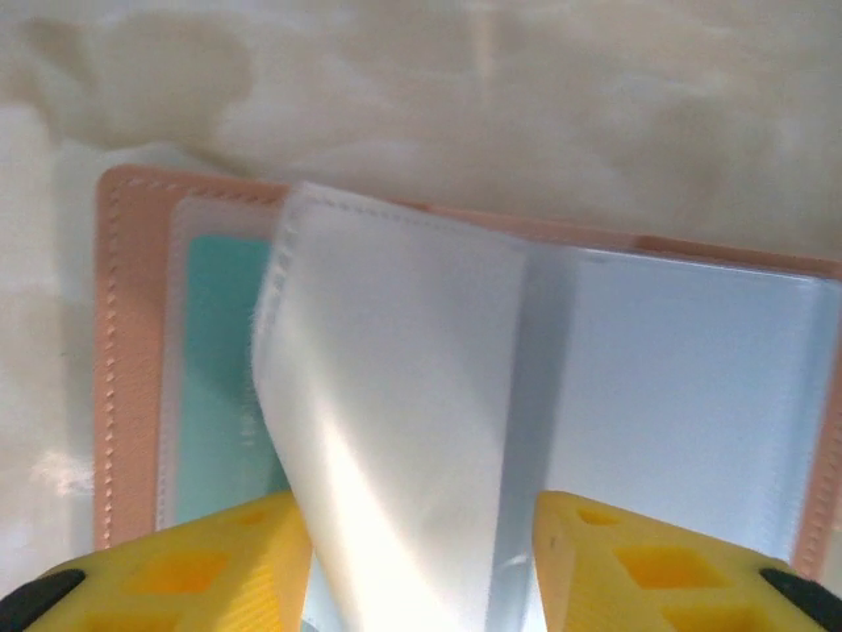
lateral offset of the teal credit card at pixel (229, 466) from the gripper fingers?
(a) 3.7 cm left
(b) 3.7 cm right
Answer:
a
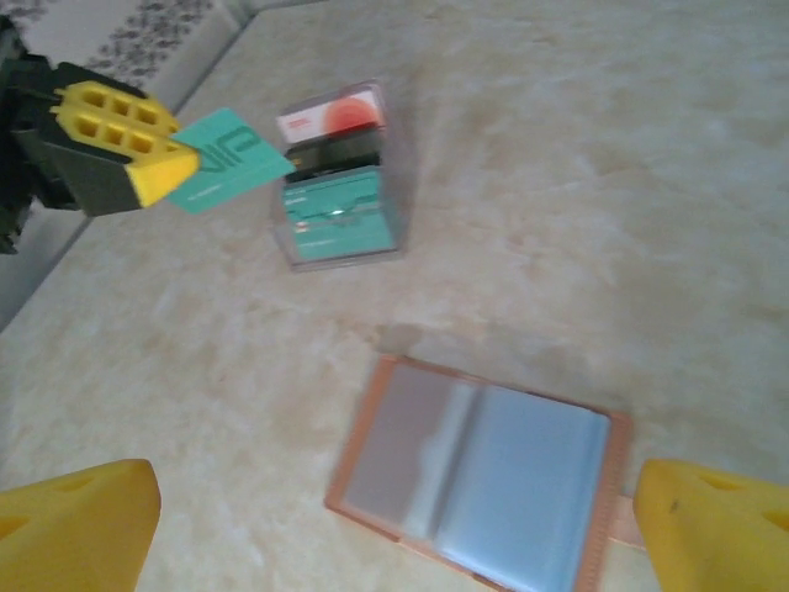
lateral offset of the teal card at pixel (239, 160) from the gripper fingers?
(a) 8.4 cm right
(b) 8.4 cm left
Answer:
b
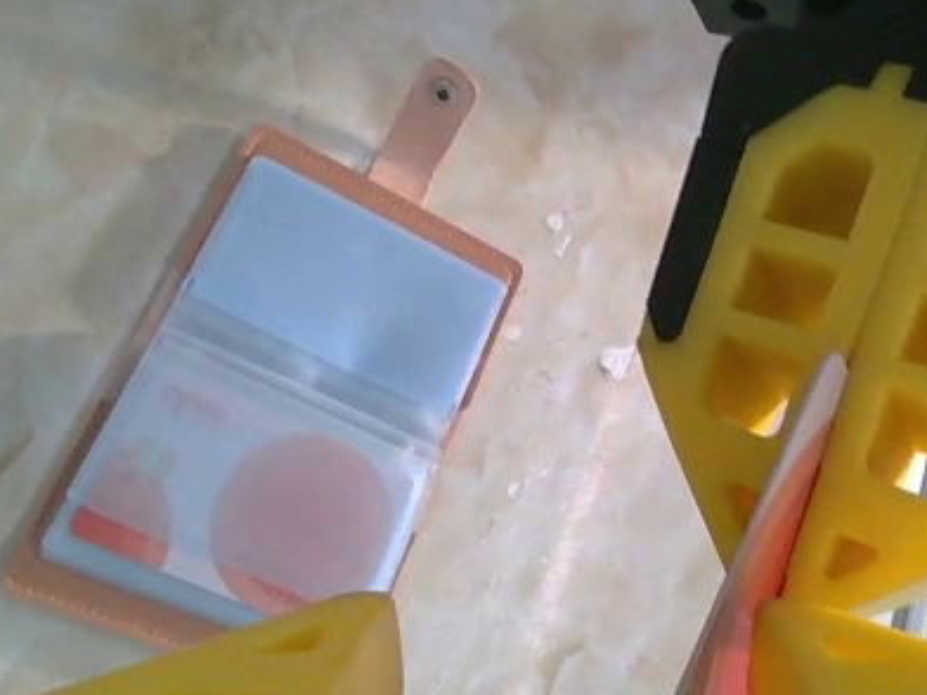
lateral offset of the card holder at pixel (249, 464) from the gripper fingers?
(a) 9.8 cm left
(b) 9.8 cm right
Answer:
a
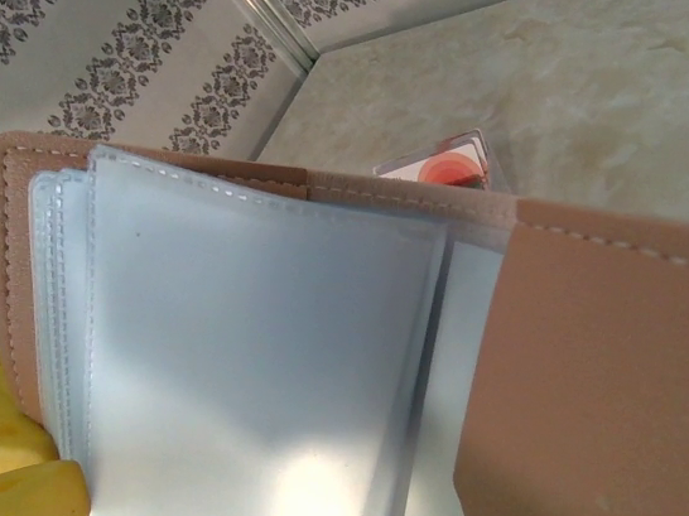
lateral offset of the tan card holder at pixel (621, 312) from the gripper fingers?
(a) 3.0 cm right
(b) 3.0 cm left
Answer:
a
